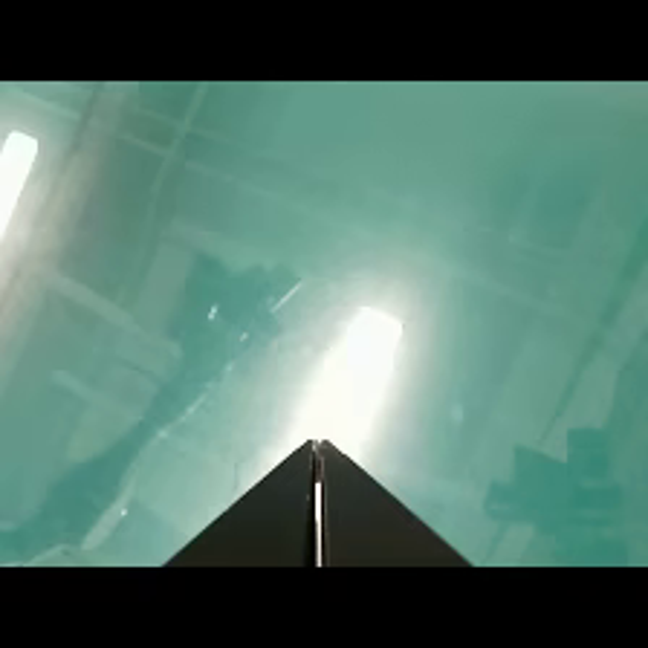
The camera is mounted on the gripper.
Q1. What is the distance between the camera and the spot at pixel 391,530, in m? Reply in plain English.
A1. 0.116 meters from the camera.

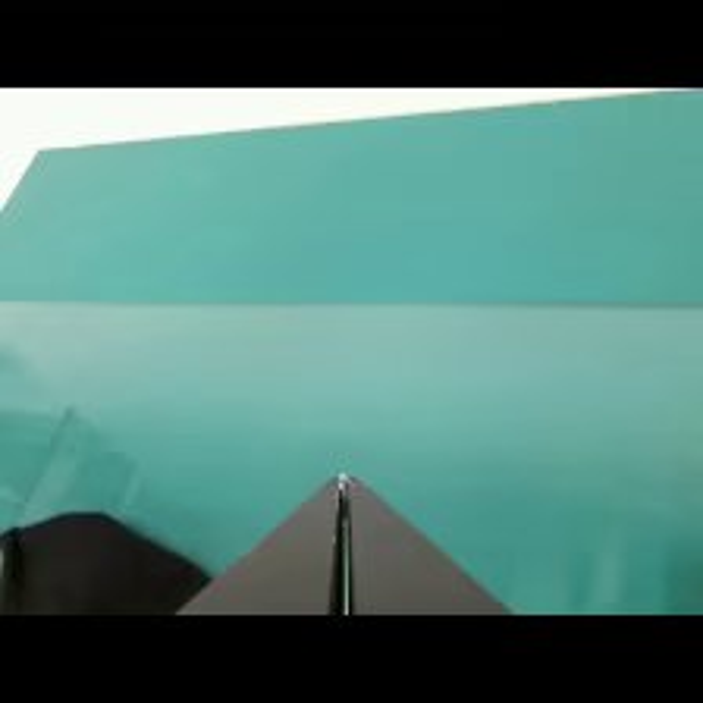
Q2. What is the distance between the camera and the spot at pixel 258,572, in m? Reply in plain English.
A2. 0.117 meters from the camera.

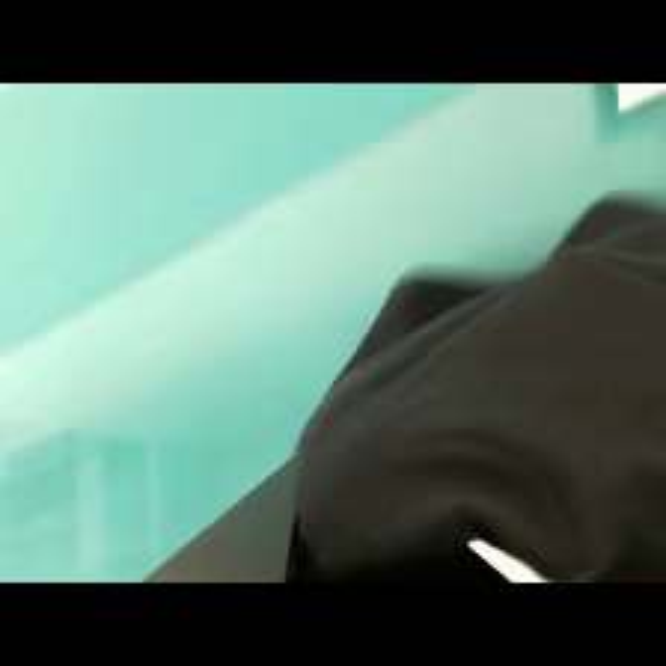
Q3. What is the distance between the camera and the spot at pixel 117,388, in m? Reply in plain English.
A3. 0.608 meters from the camera.

